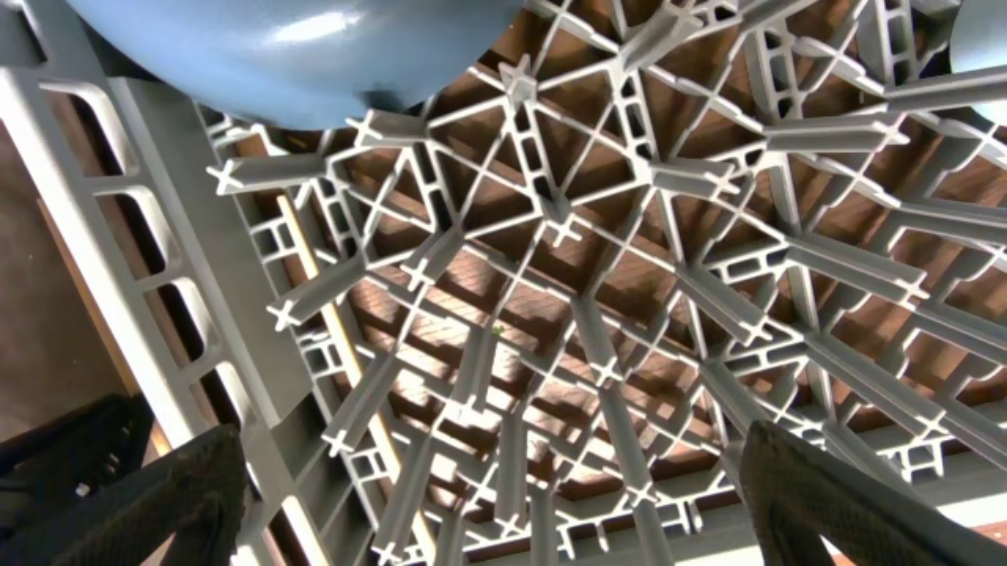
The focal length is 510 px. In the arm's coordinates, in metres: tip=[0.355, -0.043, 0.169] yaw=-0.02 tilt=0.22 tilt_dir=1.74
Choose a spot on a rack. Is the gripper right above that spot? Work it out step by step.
Rack: at (551, 206)
Going straight down, the gripper lands at: (514, 281)
Error right in the picture ~ 0.016 m
Error up in the picture ~ 0.038 m
Picture right, in the arm's axes = (cos(yaw), sin(yaw)) = (cos(-0.02), sin(-0.02)) = (1.000, -0.020)
Picture up, in the arm's axes = (-sin(yaw), cos(yaw)) = (0.020, 1.000)
Move = error right * picture right + error up * picture up = 0.016 * (1.000, -0.020) + 0.038 * (0.020, 1.000) = (0.017, 0.038) m
Goal = tip + move = (0.355, -0.043) + (0.017, 0.038) = (0.372, -0.005) m
Distance to move = sqrt(0.017**2 + 0.038**2) = 0.042 m
Lined up (within 0.02 m)? 0.042 >= 0.02, so no
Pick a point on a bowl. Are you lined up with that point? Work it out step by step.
Bowl: at (317, 49)
Going straight down, the gripper lands at: (514, 281)
Error right in the picture ~ -0.059 m
Error up in the picture ~ 0.090 m
Picture right, in the arm's axes = (cos(yaw), sin(yaw)) = (cos(-0.02), sin(-0.02)) = (1.000, -0.020)
Picture up, in the arm's axes = (-sin(yaw), cos(yaw)) = (0.020, 1.000)
Move = error right * picture right + error up * picture up = -0.059 * (1.000, -0.020) + 0.090 * (0.020, 1.000) = (-0.057, 0.091) m
Goal = tip + move = (0.355, -0.043) + (-0.057, 0.091) = (0.298, 0.048) m
Distance to move = sqrt((-0.057)**2 + 0.091**2) = 0.107 m
Lined up (within 0.02 m)? 0.107 >= 0.02, so no
